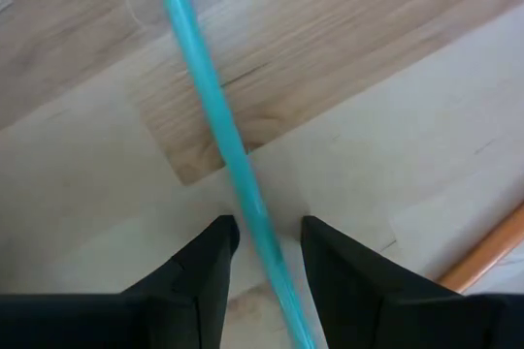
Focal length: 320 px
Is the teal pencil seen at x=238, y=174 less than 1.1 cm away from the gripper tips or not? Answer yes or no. no
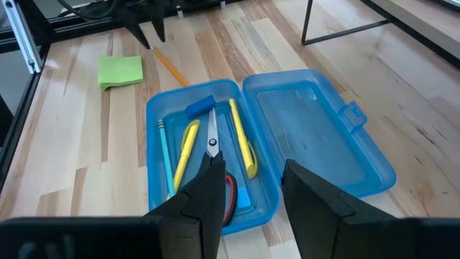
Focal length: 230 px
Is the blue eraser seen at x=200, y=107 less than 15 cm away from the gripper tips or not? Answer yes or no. no
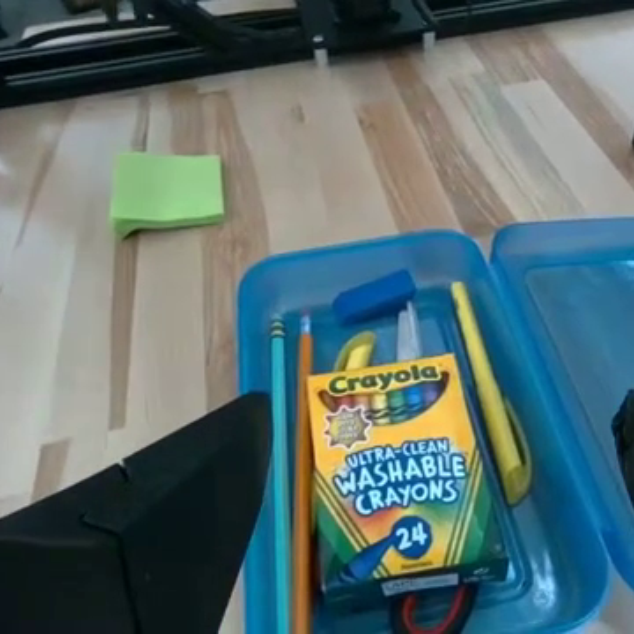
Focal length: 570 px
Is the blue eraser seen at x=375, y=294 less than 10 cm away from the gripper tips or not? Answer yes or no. no
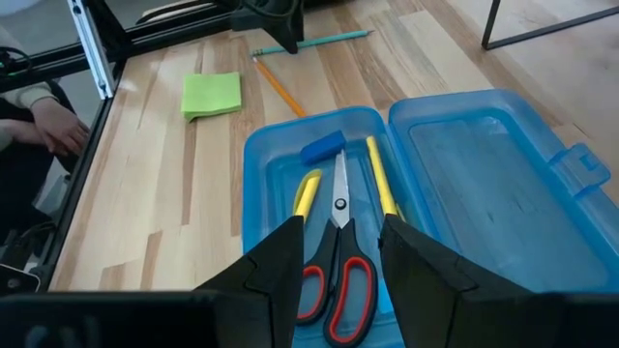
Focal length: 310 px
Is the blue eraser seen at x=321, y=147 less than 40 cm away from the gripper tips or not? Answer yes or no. yes
